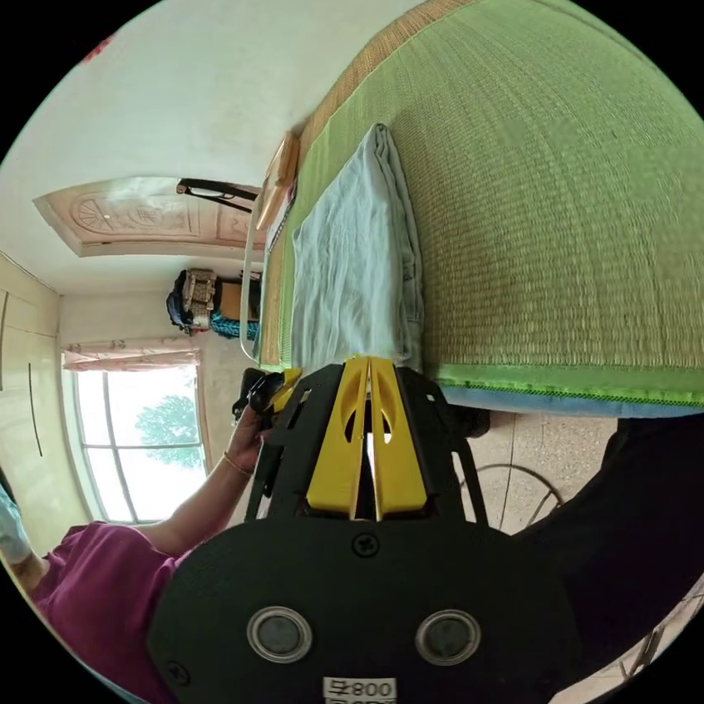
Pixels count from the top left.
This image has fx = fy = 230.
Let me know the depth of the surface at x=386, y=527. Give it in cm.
4.6 cm
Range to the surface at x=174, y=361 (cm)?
275.9 cm
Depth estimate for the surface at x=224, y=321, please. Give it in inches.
101.7 in
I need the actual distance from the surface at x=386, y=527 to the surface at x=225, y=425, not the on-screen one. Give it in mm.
3780 mm
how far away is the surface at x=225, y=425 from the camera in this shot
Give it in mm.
3129 mm
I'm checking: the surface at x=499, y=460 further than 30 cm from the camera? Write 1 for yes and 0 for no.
1
